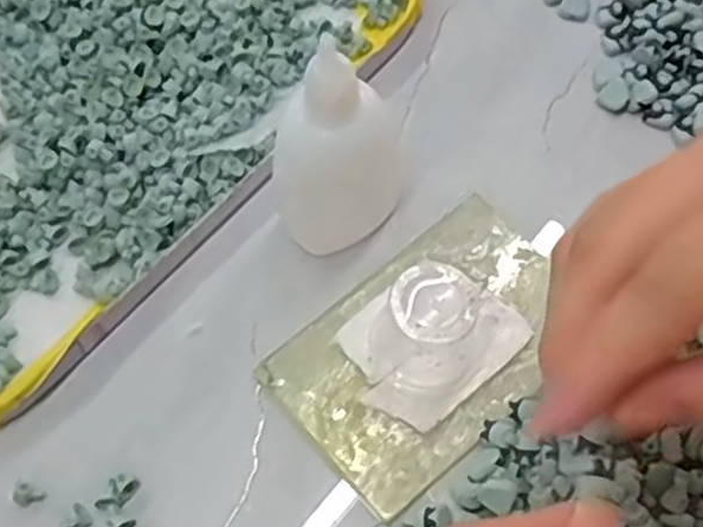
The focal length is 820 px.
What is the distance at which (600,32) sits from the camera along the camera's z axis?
34.5 centimetres

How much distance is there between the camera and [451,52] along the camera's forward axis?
34.5 centimetres

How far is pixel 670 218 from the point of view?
0.182 meters

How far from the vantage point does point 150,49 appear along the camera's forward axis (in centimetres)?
32.7

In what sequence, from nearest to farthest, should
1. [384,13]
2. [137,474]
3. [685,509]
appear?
[685,509] < [137,474] < [384,13]

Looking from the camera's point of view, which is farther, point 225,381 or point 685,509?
point 225,381

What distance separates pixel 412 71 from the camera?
341 millimetres

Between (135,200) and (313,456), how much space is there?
11.6 centimetres

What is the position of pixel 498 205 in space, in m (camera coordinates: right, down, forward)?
(0.056, -0.021, 0.312)

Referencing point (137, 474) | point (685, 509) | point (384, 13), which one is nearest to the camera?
point (685, 509)

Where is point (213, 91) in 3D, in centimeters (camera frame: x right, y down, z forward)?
(-5.2, -6.5, 32.0)

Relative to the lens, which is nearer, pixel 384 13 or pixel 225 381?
pixel 225 381

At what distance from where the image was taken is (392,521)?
0.835 ft

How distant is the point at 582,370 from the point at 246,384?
13.7 cm

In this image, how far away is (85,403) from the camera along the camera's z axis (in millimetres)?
279

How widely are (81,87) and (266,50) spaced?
0.240 ft

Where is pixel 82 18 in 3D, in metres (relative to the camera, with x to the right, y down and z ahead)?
(-0.108, -0.097, 0.338)

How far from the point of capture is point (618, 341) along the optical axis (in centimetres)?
17.5

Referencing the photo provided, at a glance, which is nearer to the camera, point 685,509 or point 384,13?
point 685,509

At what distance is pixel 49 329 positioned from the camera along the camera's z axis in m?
0.290

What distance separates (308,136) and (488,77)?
11.4cm

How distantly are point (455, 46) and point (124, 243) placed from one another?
0.517 ft

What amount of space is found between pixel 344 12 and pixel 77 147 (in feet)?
0.403
